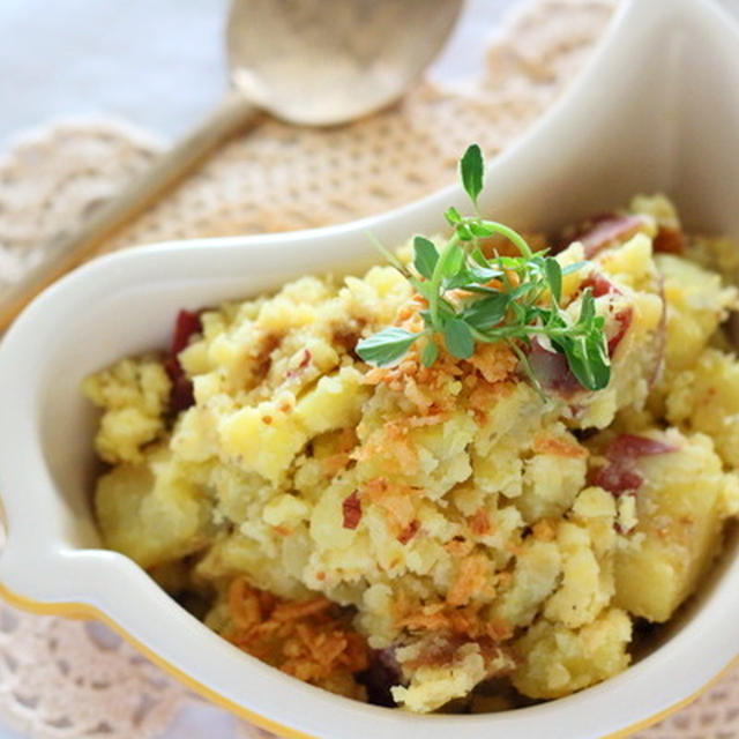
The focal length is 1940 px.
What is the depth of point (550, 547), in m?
0.281
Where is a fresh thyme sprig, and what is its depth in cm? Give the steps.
Location: (493, 299)
Opposite edges: (382, 251), (606, 348)
Size in pixels = √((606 − 382)² + (348 − 251)²) = 244 px
Physical size ≈ 3.5 cm
Distance from the camera = focal length × physical size / size in pixels = 1940 × 3.5 / 244 = 27.8 cm
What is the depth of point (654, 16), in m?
0.329
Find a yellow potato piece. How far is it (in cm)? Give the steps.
Location: (670, 530)
Opposite edges: (644, 616), (700, 435)
Size in pixels = √((700 − 644)² + (616 − 435)²) = 189 px
Physical size ≈ 2.8 cm
Distance from the camera = focal length × physical size / size in pixels = 1940 × 2.8 / 189 = 28.7 cm
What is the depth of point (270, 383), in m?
0.291
